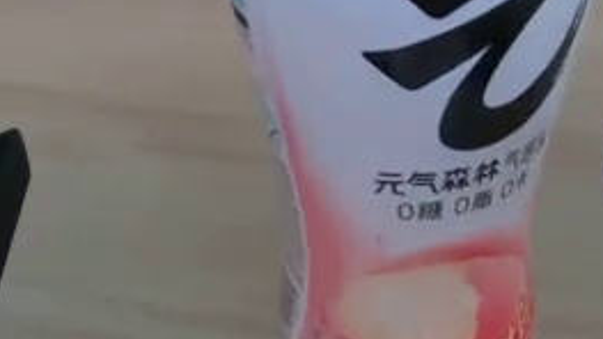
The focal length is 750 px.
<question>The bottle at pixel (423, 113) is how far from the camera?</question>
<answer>Roughly 10.8 centimeters</answer>
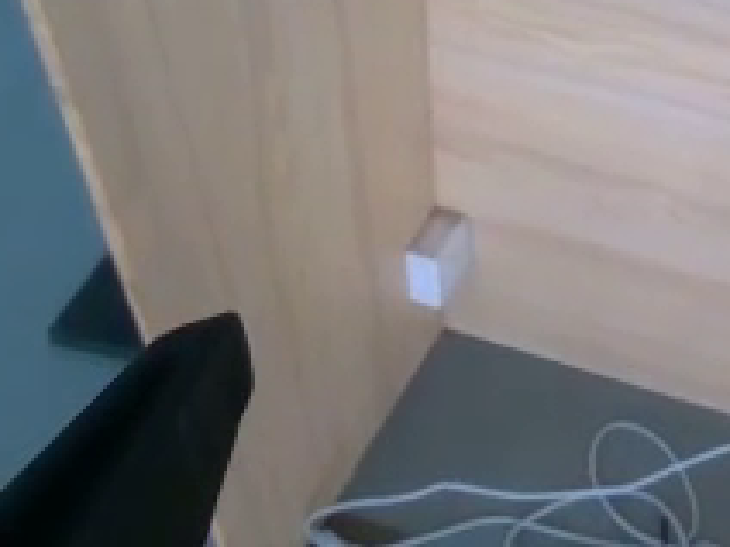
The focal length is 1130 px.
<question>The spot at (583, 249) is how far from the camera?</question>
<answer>Roughly 122.3 centimeters</answer>
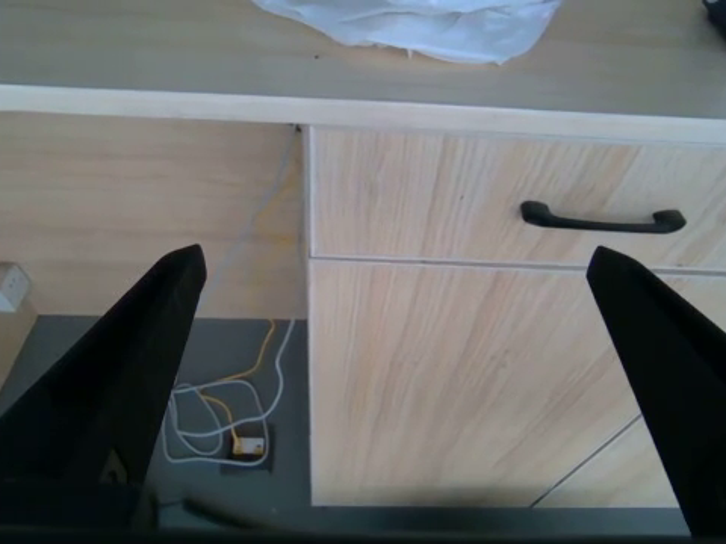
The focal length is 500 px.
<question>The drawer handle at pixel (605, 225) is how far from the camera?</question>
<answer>Roughly 36.3 centimeters</answer>
